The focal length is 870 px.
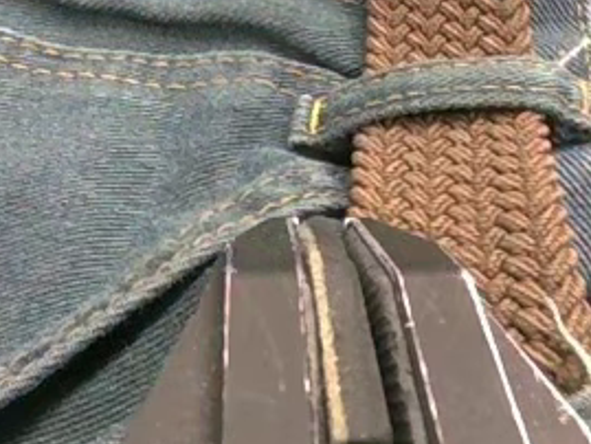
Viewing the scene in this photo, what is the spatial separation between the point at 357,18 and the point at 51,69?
62 mm

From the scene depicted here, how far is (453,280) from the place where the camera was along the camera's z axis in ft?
0.25

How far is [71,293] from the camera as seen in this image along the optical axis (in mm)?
133

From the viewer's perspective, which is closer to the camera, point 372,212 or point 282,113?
point 372,212

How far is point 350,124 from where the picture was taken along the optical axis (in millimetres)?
148

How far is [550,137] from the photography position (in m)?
0.14

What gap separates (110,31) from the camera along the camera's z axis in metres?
0.17

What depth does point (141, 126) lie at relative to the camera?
15.9 centimetres

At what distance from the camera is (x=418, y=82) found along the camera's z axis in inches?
5.78

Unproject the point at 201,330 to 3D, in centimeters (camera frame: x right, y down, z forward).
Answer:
(-0.8, 0.9, 7.1)

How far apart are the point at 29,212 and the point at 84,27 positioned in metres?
0.05

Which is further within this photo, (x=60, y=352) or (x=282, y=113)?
(x=282, y=113)

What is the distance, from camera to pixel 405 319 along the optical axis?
71 millimetres

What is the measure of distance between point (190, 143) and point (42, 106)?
0.03 metres

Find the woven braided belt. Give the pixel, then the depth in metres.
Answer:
(447, 1), 0.160 metres

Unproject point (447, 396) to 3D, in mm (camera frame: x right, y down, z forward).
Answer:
(11, 13, 65)

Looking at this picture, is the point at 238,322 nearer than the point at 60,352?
Yes
